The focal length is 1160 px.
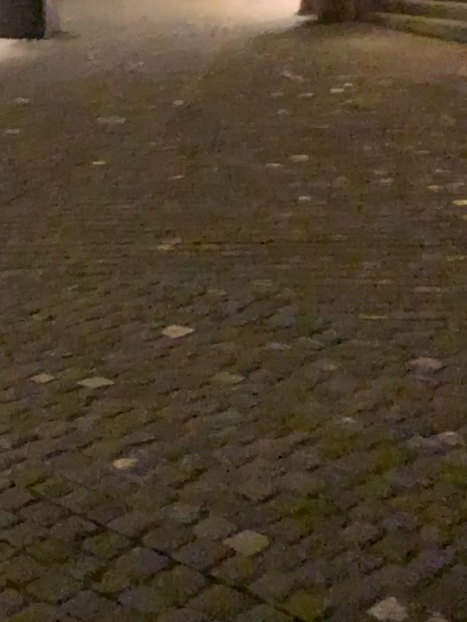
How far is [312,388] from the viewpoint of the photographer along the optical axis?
345cm

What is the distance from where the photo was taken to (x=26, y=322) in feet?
13.0

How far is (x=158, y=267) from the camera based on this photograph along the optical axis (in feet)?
15.0

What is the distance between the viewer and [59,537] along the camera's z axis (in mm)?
2616

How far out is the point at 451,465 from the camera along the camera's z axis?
2.99 m

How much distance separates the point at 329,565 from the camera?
2.53m

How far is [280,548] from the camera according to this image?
2.59m

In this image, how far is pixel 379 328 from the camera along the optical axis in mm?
3957
